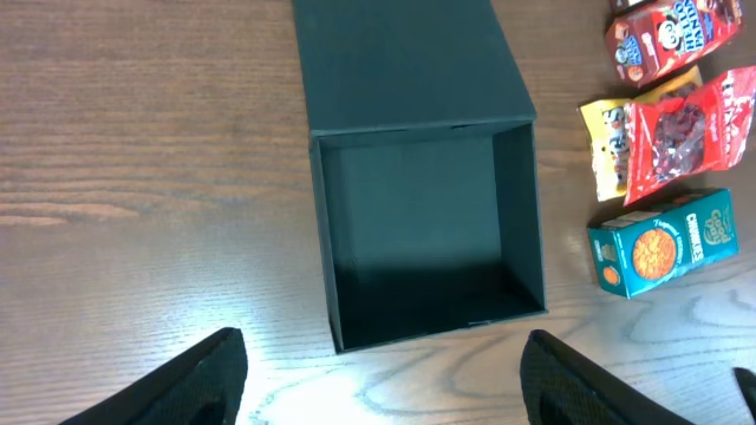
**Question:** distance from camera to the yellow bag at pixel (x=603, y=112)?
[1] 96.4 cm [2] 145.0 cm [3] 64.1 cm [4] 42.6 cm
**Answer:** 4

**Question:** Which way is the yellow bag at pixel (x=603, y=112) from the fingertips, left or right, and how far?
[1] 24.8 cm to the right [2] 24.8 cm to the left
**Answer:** 1

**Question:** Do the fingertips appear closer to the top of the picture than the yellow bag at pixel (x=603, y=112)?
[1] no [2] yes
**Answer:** 1

